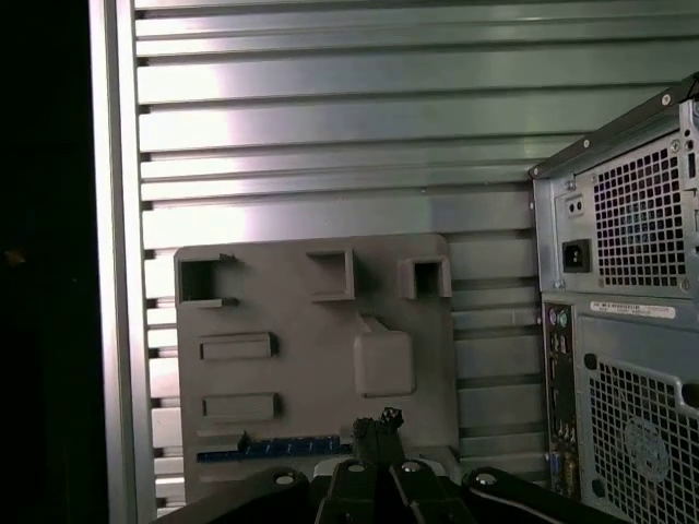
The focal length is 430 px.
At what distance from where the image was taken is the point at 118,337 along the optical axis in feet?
1.13

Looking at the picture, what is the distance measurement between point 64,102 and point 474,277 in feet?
4.17

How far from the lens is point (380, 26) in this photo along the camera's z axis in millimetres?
357

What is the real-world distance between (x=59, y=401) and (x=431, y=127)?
1217 millimetres

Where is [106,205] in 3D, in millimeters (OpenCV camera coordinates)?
(-195, -50, 348)

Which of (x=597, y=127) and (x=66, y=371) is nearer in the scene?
(x=597, y=127)

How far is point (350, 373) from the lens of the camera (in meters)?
0.34

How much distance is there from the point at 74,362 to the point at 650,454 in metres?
1.26

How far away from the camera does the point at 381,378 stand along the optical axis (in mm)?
204

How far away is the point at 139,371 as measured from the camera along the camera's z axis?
13.56 inches

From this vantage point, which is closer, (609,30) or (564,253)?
(564,253)

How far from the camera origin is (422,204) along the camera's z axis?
0.35 m

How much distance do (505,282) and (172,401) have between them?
0.941 ft

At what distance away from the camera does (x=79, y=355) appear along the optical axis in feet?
3.70

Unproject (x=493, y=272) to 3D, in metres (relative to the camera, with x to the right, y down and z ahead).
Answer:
(0.119, 0.004, 0.353)

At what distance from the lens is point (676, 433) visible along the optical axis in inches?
8.25

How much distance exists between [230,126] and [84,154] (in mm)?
1024

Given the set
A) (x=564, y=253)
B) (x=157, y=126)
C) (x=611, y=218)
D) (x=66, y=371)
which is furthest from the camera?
(x=66, y=371)

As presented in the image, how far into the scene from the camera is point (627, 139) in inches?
9.63

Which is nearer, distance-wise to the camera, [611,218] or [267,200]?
[611,218]

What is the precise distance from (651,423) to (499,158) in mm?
219

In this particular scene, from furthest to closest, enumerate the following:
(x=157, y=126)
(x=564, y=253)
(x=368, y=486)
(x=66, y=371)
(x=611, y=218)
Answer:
(x=66, y=371), (x=157, y=126), (x=564, y=253), (x=611, y=218), (x=368, y=486)

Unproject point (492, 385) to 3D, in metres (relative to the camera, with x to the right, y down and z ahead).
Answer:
(0.118, 0.096, 0.353)
